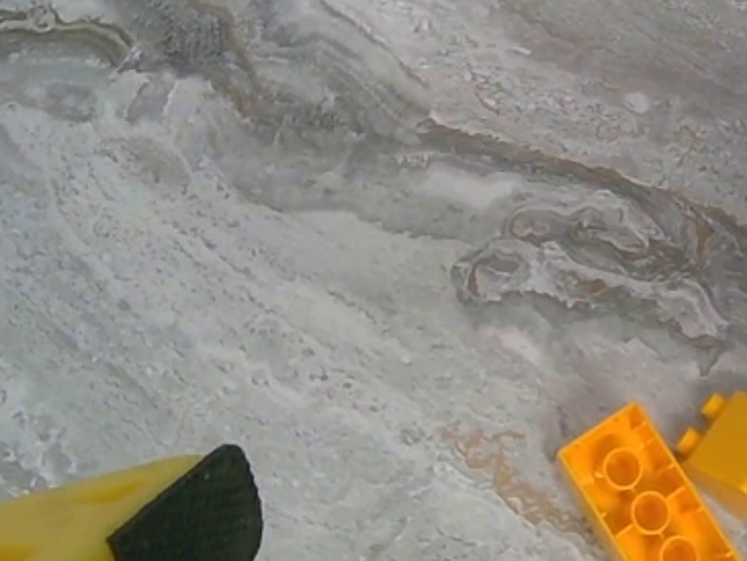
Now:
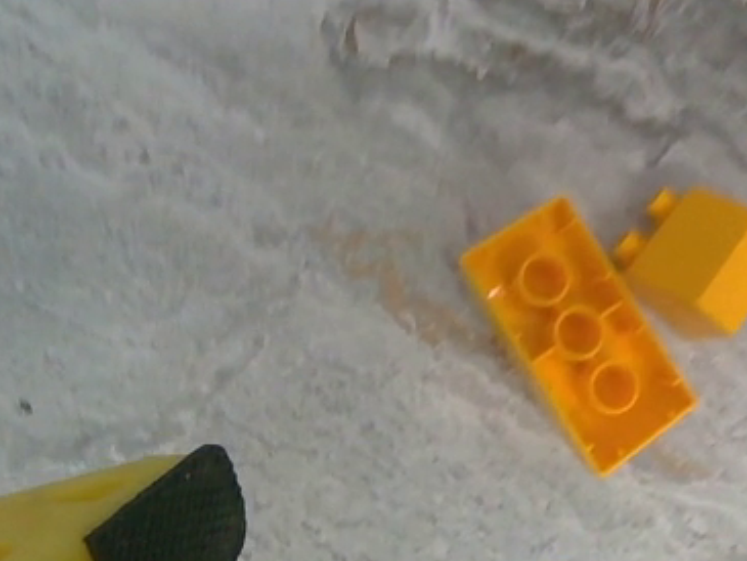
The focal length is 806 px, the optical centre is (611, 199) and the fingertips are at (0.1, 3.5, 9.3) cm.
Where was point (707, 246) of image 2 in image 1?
out of view
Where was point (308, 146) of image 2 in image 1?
[441, 365]
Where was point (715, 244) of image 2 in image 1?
out of view
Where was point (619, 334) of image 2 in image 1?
[682, 513]
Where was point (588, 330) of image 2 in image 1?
[657, 510]
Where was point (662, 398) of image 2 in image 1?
out of view
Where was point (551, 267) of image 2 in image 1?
[628, 459]
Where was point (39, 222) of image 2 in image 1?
[250, 427]
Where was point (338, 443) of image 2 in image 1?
out of view
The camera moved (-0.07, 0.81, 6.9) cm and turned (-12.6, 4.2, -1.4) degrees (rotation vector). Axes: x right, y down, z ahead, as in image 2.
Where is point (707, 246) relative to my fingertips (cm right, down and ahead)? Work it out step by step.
Match in image 1: out of view, so can't triangulate
Estimated depth ~ 20.9 cm
Right of the camera = (x - centre x) * depth / focal length = (707 - 611) * 20.9 / 806 = 2.5 cm
Down from the camera = (y - centre y) * depth / focal length = (246 - 199) * 20.9 / 806 = 1.2 cm
From the fingertips = (right, down, depth) - fingertips = (2.5, 1.2, 20.9) - (0.1, 3.5, 9.3) = (2.4, -2.3, 11.6) cm
Is that point where the fingertips would close? no
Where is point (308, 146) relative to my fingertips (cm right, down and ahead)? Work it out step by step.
Match in image 1: (441, 365)
Lens distortion: small
With the camera's turn undone = (441, 365) rotated by (12.6, -4.2, 1.4) degrees = (380, 182)
Disparity in x = 380 - 308 = 72 px
Pixels from centre = 380 - 611 = -231 px
Depth = (focal length * move right - pixels from centre * move ahead) / disparity = (806 * (-0.07) - (-231) * 6.9) / 72 = (-56.42 - (-1593.9)) / 72 = 1537.48 / 72 = 21.4 cm
Right of the camera = (x - centre x) * depth / focal length = (308 - 611) * 21.4 / 806 = -8.0 cm
Down from the camera = (y - centre y) * depth / focal length = (146 - 199) * 21.4 / 806 = -1.4 cm
From the fingertips = (right, down, depth) - fingertips = (-8.0, -1.4, 21.4) - (0.1, 3.5, 9.3) = (-8.1, -4.9, 12.1) cm
Is that point where the fingertips would close? no
